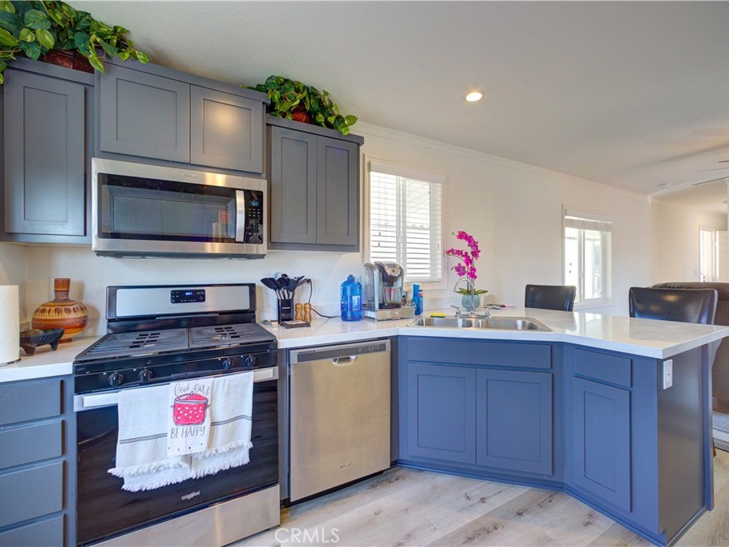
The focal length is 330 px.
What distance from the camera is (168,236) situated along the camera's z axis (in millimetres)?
1790

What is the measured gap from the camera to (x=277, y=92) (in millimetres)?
2106

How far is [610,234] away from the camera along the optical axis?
4837 millimetres

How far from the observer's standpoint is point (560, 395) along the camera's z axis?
184cm

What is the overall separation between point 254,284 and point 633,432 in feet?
7.35

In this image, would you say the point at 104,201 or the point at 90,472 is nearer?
the point at 90,472

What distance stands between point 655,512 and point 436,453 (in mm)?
1043

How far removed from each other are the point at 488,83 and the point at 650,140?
214cm

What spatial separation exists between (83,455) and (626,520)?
8.09 feet

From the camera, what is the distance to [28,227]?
1.57 meters

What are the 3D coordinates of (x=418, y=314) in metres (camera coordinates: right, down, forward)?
(0.43, 0.33, 2.64)

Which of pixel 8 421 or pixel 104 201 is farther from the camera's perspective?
pixel 104 201

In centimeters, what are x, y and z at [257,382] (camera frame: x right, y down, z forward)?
(-52, 53, 164)

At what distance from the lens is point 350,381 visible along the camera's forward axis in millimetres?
1909

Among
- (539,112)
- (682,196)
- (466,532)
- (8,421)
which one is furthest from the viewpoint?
(682,196)

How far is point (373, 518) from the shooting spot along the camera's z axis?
68.3 inches

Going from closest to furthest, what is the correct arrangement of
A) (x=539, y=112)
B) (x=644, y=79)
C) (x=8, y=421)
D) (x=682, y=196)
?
(x=8, y=421)
(x=644, y=79)
(x=539, y=112)
(x=682, y=196)

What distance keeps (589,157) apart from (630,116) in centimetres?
101

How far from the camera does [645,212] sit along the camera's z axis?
5402 mm

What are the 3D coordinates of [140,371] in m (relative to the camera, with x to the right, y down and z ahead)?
(-0.93, 0.41, 1.42)

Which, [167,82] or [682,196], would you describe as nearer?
[167,82]

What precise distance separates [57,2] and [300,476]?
99.5 inches

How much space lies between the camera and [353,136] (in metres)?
2.39
